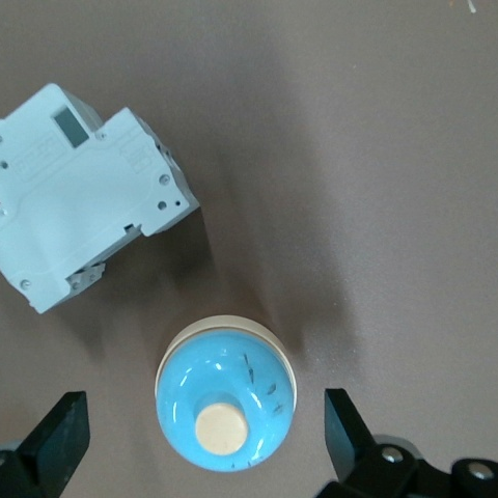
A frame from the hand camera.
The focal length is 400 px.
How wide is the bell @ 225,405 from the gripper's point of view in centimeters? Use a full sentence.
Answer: The bell @ 225,405 is roughly 5.8 cm across.
